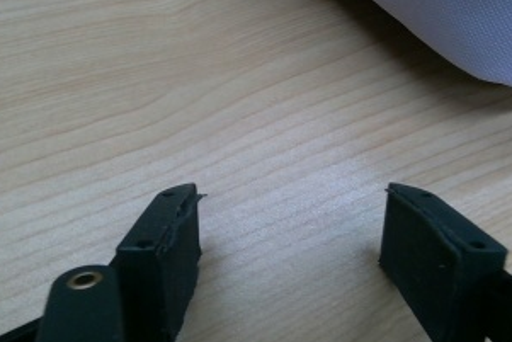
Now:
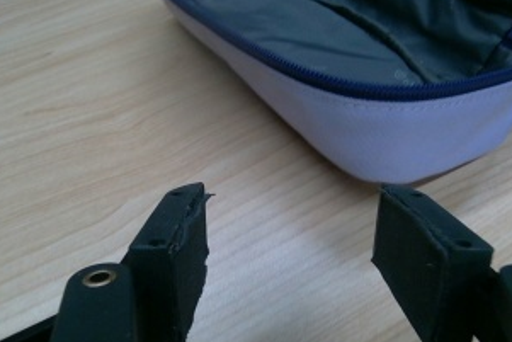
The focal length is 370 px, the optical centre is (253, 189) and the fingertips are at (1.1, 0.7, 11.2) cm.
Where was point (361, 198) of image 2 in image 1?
[466, 109]
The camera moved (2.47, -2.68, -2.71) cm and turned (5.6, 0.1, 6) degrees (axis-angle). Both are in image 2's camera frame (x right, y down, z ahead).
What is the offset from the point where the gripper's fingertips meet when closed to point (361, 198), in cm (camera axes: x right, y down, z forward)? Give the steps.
Same point in image 1: (466, 109)
Lens distortion: small
Corrected for the turn = (466, 109) rotated by (-5.6, -0.1, -6) degrees = (454, 125)
Parallax in x = 454 - 361 = 93 px
Pixels from centre = 454 - 253 = 201 px
Depth = (focal length · move right - pixels from centre · move ahead) / parallax = (370 · 2.47 - 201 · (-2.71)) / 93 = (913.9 - (-544.71)) / 93 = 1458.61 / 93 = 15.7 cm
Right of the camera = (x - centre x) · depth / focal length = (361 - 253) · 15.7 / 370 = 4.6 cm
Down from the camera = (y - centre y) · depth / focal length = (198 - 189) · 15.7 / 370 = 0.4 cm
Offset = (right, down, depth) - fingertips = (4.6, 0.4, 15.7) - (1.1, 0.7, 11.2) = (3.5, -0.3, 4.5) cm
Between the fingers? no
